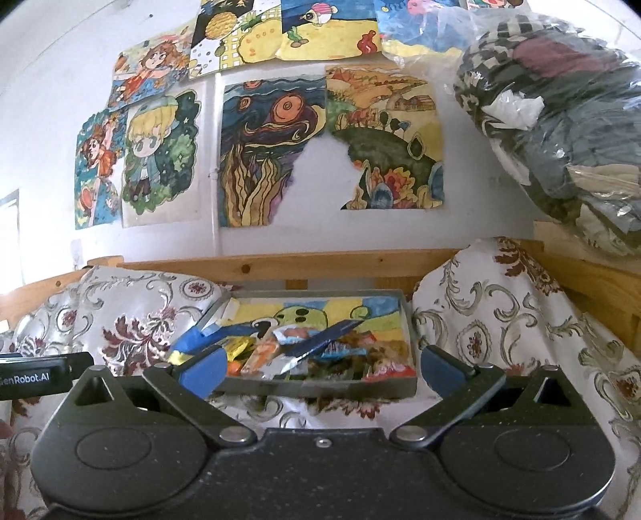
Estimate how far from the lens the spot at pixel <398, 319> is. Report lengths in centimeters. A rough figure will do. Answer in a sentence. The spot at pixel <398, 319> sits 51 centimeters from the camera.
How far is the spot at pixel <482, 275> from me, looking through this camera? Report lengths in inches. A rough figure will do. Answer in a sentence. The range from the camera to the spot at pixel <482, 275> is 17 inches.
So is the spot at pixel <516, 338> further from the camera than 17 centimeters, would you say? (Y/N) Y
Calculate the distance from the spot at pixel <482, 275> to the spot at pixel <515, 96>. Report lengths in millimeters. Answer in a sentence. The spot at pixel <482, 275> and the spot at pixel <515, 96> sit about 294 millimeters from each other.
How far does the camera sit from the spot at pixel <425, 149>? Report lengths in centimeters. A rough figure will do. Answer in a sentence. From the viewpoint of this photo, the spot at pixel <425, 149> is 61 centimeters away.
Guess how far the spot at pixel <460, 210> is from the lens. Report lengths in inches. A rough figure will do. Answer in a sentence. From the viewpoint of this photo, the spot at pixel <460, 210> is 25 inches away.
